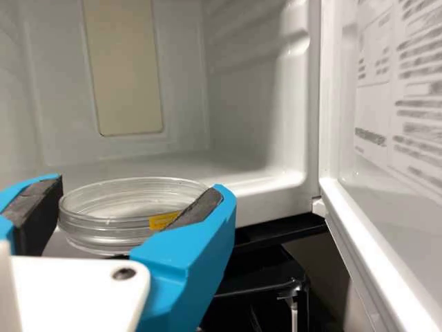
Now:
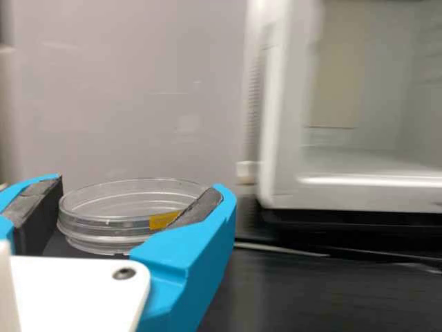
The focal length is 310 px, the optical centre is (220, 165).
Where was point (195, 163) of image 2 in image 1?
out of view
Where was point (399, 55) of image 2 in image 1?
[193, 40]
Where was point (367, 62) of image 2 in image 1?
[159, 50]
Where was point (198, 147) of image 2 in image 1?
out of view
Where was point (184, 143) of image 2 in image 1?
out of view
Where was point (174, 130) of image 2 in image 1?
out of view
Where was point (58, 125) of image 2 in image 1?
out of view
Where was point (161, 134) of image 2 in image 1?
out of view
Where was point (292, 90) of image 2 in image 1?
out of view
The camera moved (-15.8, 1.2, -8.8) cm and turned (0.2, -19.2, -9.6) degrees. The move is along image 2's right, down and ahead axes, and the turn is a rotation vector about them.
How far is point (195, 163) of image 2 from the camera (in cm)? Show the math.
Same point in image 1: out of view, so can't triangulate
Estimated depth ≈ 35.9 cm
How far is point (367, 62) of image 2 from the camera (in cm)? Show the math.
Same point in image 1: (159, 50)
Lens distortion: small
With the camera's turn undone = (159, 50) rotated by (-0.2, 19.2, 9.6) degrees = (284, 51)
Parallax in x = 284 - 367 = -83 px
Pixels from centre = 284 - 220 = 64 px
Depth = (focal length × move right - pixels from centre × move ahead) / parallax = (310 × (-15.8) - 64 × (-8.8)) / (-83) = (-4898 - (-563.2)) / (-83) = -4334.8 / (-83) = 52.2 cm
